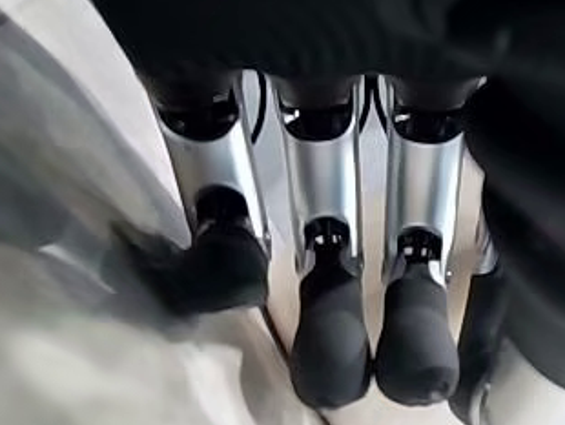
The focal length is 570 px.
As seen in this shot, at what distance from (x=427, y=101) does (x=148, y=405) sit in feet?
0.244

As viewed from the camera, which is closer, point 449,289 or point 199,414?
point 199,414

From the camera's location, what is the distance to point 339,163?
0.138 m

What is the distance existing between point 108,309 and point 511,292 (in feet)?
0.200

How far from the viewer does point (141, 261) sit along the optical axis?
116mm

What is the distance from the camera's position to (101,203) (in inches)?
4.60

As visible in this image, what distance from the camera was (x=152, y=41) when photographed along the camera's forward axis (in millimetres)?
90

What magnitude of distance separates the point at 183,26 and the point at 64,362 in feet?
0.152

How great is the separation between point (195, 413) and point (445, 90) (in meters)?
0.073

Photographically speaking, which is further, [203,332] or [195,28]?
[203,332]

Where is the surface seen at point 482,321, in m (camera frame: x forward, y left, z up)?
(0.115, -0.042, -0.023)

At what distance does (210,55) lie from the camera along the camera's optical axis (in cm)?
8.9

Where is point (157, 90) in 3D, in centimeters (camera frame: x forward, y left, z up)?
(11.3, 2.1, 2.0)

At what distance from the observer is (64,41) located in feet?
0.540

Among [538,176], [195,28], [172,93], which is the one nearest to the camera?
[538,176]

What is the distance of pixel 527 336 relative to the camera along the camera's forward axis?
0.081 metres

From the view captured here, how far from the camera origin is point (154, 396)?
0.087 meters

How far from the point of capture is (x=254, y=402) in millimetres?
127

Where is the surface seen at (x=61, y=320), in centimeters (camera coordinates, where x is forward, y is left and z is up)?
(7.7, 2.8, -1.4)

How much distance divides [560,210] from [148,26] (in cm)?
6.0

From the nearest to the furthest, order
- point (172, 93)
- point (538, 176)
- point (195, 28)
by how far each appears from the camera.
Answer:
1. point (538, 176)
2. point (195, 28)
3. point (172, 93)

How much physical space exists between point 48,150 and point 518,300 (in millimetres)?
82

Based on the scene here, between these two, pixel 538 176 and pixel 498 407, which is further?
pixel 498 407
